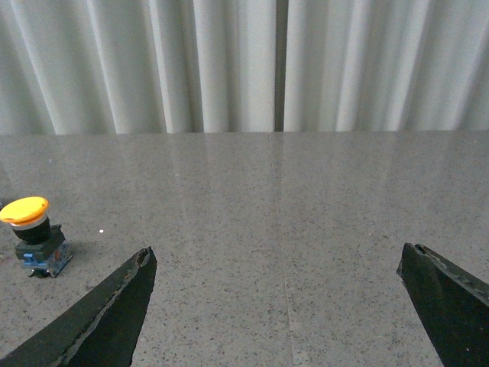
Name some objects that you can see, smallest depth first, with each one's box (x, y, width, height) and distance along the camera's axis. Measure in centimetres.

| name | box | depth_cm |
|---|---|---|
| orange and black device | [0, 196, 72, 82] | 27.9 |
| white curtain | [0, 0, 489, 134] | 61.3 |

